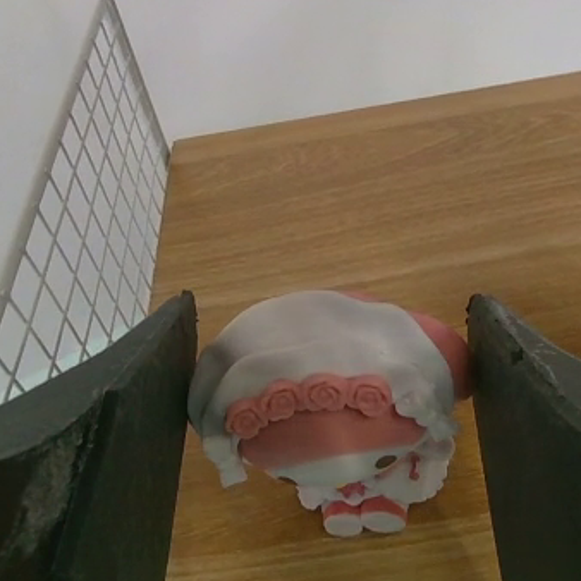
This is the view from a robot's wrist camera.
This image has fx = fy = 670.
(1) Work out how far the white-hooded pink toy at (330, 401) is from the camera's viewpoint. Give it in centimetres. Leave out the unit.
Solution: 11.5
